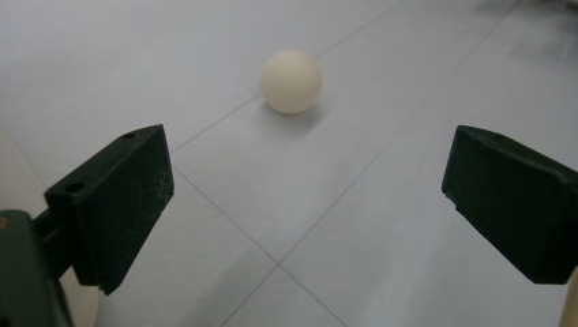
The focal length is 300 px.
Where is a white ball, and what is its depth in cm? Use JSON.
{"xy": [292, 79], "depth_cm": 17.5}
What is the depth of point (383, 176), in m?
0.17
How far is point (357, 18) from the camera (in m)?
0.29
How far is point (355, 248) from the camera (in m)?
0.14
